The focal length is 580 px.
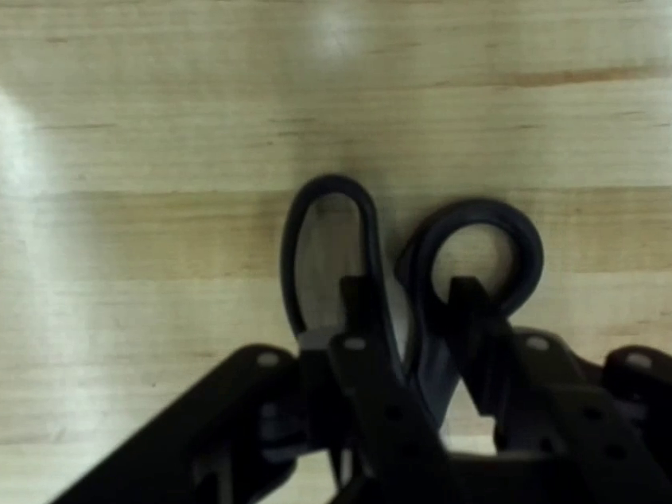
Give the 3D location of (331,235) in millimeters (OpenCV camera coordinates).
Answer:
(-2, -5, 175)

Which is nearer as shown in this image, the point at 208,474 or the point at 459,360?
the point at 208,474

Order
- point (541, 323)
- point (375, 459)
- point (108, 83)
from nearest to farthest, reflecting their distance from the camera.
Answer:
point (375, 459) → point (108, 83) → point (541, 323)

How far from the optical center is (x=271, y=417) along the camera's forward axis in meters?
0.113

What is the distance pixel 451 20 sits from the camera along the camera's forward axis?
167mm

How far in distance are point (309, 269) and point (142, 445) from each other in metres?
0.091

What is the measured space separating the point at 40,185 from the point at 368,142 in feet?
0.318

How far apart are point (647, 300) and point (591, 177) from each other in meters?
0.043

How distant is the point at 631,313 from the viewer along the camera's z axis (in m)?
0.185

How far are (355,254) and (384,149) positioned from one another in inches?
1.27

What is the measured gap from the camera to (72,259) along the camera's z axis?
172mm

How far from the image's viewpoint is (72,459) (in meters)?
0.182

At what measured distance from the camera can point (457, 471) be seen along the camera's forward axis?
0.293 ft

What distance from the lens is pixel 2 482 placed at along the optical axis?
0.598ft

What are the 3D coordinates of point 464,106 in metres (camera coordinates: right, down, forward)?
(0.037, -0.042, 0.171)

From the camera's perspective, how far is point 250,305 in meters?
0.177

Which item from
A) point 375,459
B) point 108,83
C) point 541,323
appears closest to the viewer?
point 375,459

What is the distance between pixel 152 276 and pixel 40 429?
0.204 ft

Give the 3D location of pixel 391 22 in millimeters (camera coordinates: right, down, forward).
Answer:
(16, -65, 166)

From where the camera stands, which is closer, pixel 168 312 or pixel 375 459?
pixel 375 459

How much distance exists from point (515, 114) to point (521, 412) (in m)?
0.090

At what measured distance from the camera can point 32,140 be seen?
0.165 m
